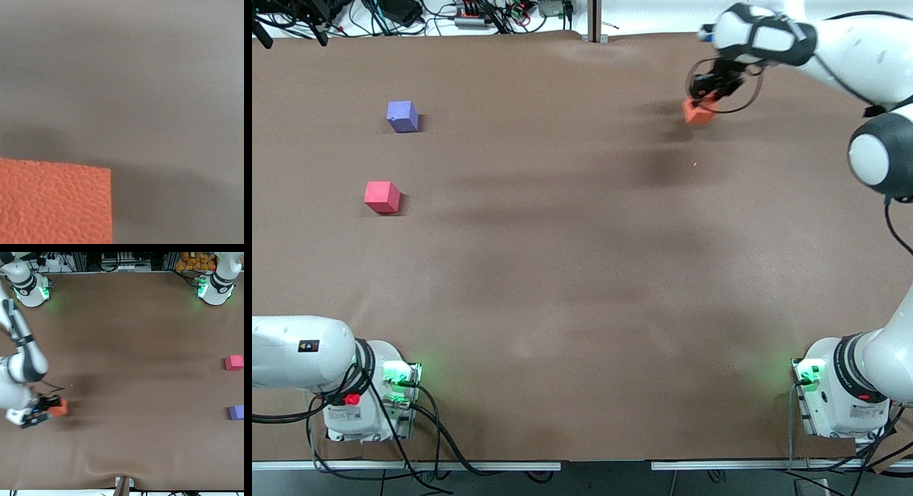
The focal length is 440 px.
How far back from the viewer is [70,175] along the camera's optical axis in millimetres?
160

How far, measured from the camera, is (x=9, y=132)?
244 mm

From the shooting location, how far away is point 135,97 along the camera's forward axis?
0.761 ft

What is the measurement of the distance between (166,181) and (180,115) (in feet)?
0.115

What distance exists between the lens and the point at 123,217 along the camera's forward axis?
24.2cm

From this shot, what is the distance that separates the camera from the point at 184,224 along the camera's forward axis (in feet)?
0.780

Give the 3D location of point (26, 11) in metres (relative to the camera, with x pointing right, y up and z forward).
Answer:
(-0.052, 0.060, 0.233)

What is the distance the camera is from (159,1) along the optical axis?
8.80 inches

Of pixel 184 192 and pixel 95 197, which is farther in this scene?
pixel 184 192

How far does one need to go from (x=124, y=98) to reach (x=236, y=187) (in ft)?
0.232

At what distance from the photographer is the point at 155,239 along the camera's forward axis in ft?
0.791

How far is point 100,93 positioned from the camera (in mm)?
234

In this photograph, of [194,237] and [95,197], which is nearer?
[95,197]

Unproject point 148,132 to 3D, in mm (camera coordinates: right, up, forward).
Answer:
(13, -6, 234)

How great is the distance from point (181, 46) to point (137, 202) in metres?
0.085

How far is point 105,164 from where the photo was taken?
239 mm

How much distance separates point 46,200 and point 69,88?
0.102 m

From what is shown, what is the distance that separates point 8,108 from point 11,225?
0.122 m

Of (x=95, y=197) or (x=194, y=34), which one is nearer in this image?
(x=95, y=197)

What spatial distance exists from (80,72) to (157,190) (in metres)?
0.074

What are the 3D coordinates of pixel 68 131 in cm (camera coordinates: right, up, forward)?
(-3.0, -0.5, 23.9)
